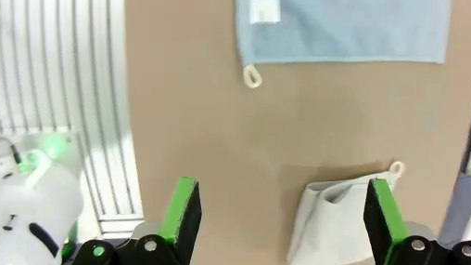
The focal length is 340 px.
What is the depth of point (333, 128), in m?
0.489
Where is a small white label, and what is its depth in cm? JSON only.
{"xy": [265, 7], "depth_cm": 40.9}
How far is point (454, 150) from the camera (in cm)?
59.9
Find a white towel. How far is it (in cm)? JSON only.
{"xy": [329, 238], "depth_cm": 51.6}
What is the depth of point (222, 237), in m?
0.485
